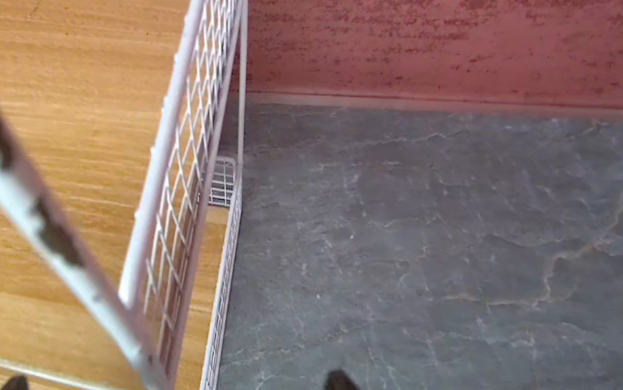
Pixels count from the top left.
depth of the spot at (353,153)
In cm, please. 49.0 cm
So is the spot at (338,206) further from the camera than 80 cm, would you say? nope
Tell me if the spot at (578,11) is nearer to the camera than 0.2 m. nope
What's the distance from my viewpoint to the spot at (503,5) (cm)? 45.4 cm
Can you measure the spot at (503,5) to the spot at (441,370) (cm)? 29.1 cm
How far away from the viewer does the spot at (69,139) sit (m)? 0.162 m
